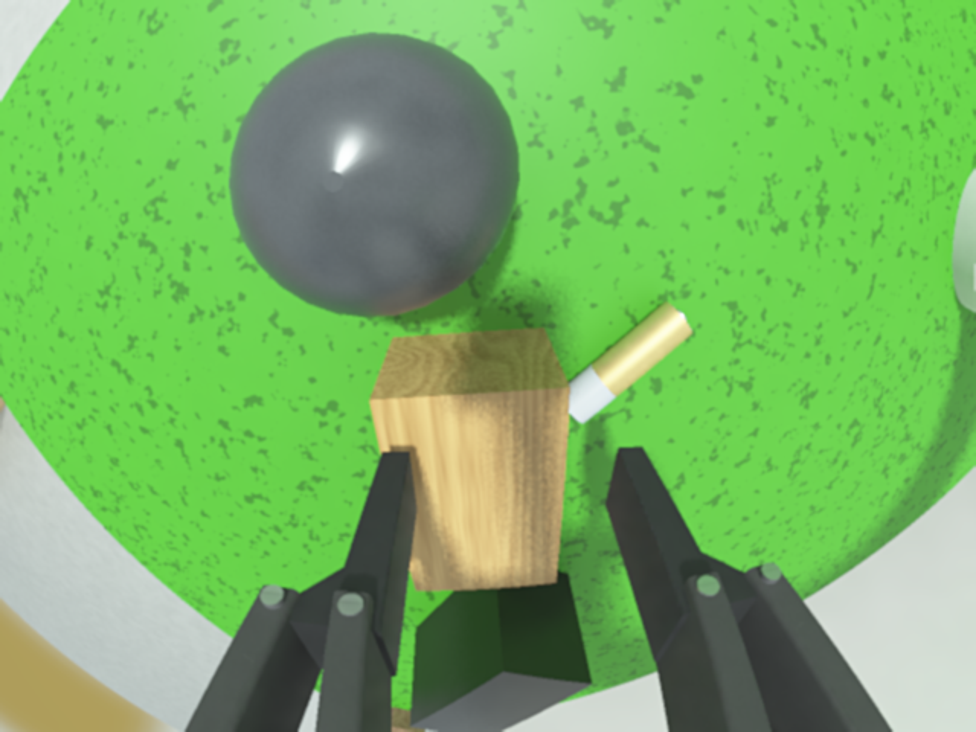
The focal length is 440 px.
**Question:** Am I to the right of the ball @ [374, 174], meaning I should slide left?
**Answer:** yes

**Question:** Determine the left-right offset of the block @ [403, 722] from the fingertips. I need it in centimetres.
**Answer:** left by 8 centimetres

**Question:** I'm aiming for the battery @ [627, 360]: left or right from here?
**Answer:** right

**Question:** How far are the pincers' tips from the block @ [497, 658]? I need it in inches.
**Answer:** 3 inches

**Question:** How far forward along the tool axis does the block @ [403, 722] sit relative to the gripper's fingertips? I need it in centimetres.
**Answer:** 3 centimetres

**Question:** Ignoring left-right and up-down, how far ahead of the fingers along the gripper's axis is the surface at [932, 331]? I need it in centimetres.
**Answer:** 5 centimetres

